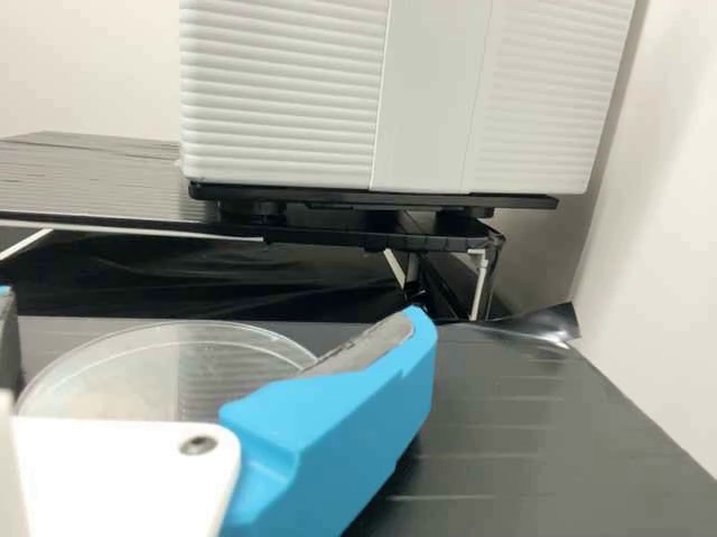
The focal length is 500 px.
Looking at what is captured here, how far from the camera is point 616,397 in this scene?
0.622 ft

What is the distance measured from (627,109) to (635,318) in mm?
167

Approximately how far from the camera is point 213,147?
0.330 m

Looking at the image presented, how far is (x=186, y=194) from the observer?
1.714ft

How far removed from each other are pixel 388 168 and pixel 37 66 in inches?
40.69

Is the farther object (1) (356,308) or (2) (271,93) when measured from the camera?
(1) (356,308)

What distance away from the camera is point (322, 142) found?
34.8 centimetres

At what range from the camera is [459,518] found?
5.04 inches

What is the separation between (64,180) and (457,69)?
41.8 cm

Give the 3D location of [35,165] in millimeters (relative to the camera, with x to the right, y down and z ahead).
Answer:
(-385, -123, 605)

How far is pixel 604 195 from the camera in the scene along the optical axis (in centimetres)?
43.4

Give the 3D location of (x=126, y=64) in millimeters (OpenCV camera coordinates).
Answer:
(-489, -431, 1071)

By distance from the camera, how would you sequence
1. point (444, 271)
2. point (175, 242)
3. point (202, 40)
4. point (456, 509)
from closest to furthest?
point (456, 509)
point (202, 40)
point (444, 271)
point (175, 242)

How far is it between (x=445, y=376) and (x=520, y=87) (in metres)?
0.264

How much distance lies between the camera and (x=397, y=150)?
36.4cm

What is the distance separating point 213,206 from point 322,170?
0.156 meters

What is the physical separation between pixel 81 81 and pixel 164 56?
0.601ft

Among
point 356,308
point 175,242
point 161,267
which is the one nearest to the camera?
point 356,308

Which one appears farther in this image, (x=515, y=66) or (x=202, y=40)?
(x=515, y=66)

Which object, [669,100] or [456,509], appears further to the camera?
[669,100]

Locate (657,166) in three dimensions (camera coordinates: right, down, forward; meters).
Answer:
(0.222, -0.076, 0.378)

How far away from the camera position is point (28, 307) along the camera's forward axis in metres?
0.673

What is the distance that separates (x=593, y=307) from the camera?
1.474 feet
